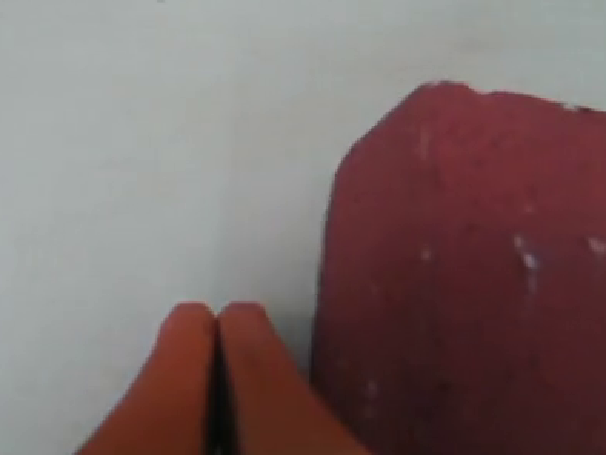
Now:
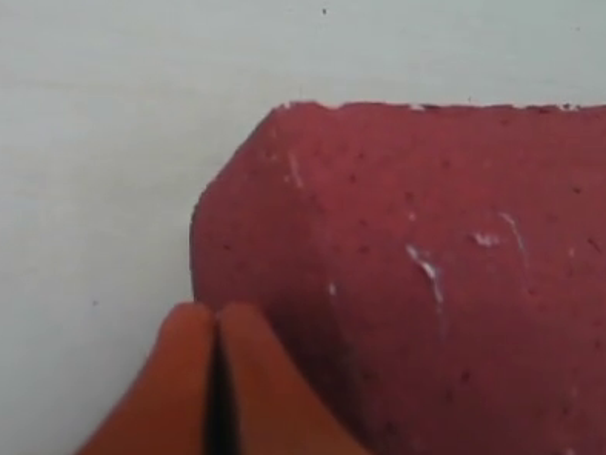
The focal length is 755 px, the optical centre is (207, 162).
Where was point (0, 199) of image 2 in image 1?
[299, 72]
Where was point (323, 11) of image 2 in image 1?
out of view
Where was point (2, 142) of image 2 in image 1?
[300, 26]
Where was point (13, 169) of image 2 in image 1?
[308, 49]
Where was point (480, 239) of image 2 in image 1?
moved
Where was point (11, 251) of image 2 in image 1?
[308, 113]
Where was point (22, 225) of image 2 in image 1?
[316, 94]
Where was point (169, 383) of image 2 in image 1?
on the gripper
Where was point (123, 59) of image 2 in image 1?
out of view
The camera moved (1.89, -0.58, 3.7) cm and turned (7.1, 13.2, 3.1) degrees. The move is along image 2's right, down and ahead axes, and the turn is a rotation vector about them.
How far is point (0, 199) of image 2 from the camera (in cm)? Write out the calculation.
In image 1: (299, 72)
Lens distortion: small
Corrected for the turn = (299, 72) rotated by (-7.1, -13.2, -3.1) degrees = (122, 166)
Disparity in x = 122 - 0 = 122 px
Pixels from centre = 122 - 207 = -85 px
Depth = (focal length * move right - pixels from centre * move ahead) / disparity = (755 * 1.89 - (-85) * 3.7) / 122 = (1426.95 - (-314.5)) / 122 = 1741.45 / 122 = 14.3 cm
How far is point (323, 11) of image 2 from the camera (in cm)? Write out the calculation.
In image 1: out of view, so can't triangulate
Estimated depth ≈ 20.0 cm
